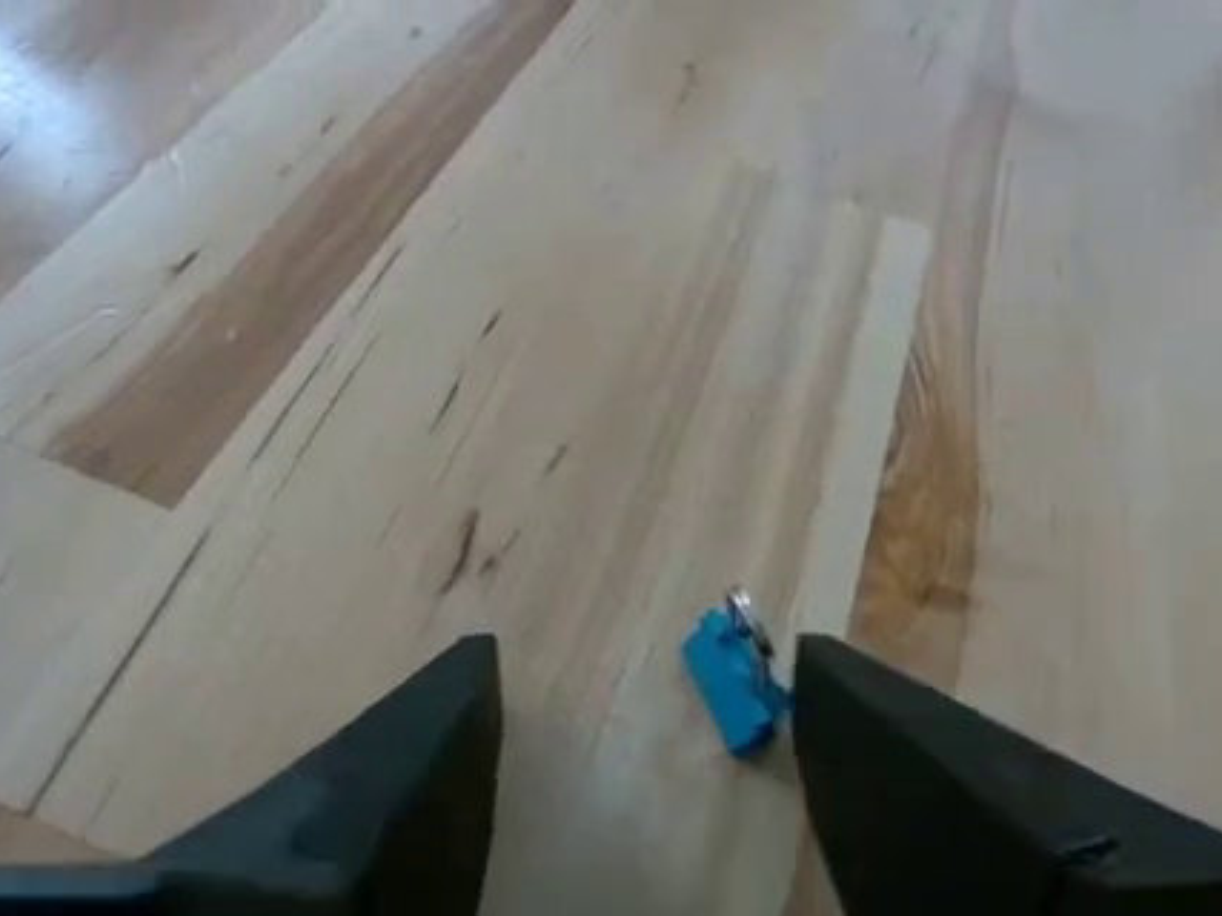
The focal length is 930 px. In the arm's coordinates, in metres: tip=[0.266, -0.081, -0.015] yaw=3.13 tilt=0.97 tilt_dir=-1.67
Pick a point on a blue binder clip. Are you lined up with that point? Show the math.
Blue binder clip: at (728, 654)
Spot straight below the gripper: (634, 736)
Offset right in the picture ~ 0.011 m
Offset up in the picture ~ 0.008 m
Picture right, in the arm's axes = (cos(yaw), sin(yaw)) = (cos(3.13), sin(3.13)) = (-1.000, 0.012)
Picture up, in the arm's axes = (-sin(yaw), cos(yaw)) = (-0.012, -1.000)
Move = offset right * picture right + offset up * picture up = 0.011 * (-1.000, 0.012) + 0.008 * (-0.012, -1.000) = (-0.011, -0.008) m
New position = tip + move = (0.266, -0.081) + (-0.011, -0.008) = (0.255, -0.089) m
Distance to move = sqrt((-0.011)**2 + (-0.008)**2) = 0.014 m
Lined up (within 0.02 m)? 0.014 < 0.02, so yes
